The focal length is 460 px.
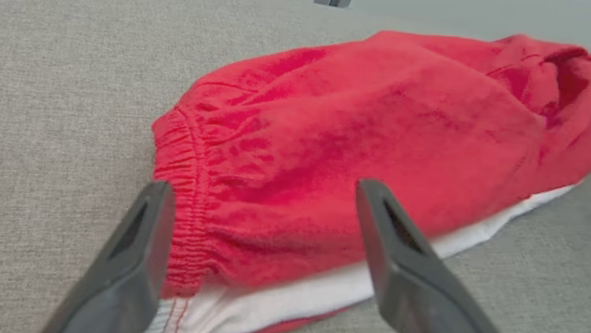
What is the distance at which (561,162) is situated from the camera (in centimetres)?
24.1

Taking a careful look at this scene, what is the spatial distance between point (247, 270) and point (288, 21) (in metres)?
0.254

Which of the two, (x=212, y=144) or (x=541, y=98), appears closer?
(x=212, y=144)

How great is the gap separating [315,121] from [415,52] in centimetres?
7.0

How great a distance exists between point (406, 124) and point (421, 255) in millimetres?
115

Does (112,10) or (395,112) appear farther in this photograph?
(112,10)

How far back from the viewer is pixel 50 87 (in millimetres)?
222

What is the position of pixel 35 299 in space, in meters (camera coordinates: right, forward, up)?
(-0.087, 0.153, -0.045)

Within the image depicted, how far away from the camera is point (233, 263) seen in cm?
14.9

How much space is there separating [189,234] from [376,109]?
0.088 meters

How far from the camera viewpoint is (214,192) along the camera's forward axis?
151 mm

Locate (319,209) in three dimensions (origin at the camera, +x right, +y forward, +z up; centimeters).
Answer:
(0.8, 16.2, -1.5)

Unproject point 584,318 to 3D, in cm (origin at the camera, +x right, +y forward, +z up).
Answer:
(13.4, 22.1, -7.0)

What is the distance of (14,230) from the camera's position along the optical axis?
166mm

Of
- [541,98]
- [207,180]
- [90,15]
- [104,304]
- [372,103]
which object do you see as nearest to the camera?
[104,304]

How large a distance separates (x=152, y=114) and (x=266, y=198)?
9.9 cm

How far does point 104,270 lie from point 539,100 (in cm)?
23.4

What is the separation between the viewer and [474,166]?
0.202 metres

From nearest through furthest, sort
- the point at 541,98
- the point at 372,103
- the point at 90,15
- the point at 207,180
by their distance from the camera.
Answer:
the point at 207,180 < the point at 372,103 < the point at 541,98 < the point at 90,15

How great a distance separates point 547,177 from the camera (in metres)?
0.235

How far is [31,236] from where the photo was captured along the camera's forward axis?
0.547ft

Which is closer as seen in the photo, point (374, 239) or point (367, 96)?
point (374, 239)

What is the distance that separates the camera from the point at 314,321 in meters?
0.179
